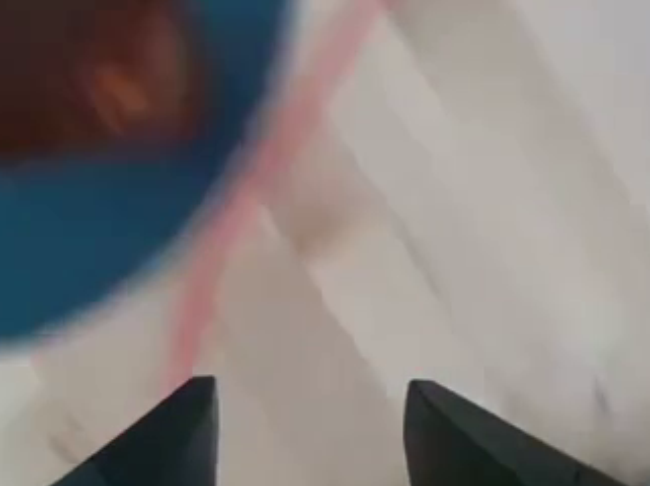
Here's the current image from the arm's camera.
how far do I still have to push forward to be even with the long red straw
Round it. Answer in a sentence.
Answer:
The along-axis distance from the fingertips to the long red straw works out to 23 cm.
up or down, gripper frame, gripper line to the long red straw, how far
Round it. Answer in a sentence.
Answer:
In the end effector frame, the vertical misalignment between the approach axis and the long red straw is 3 cm up.
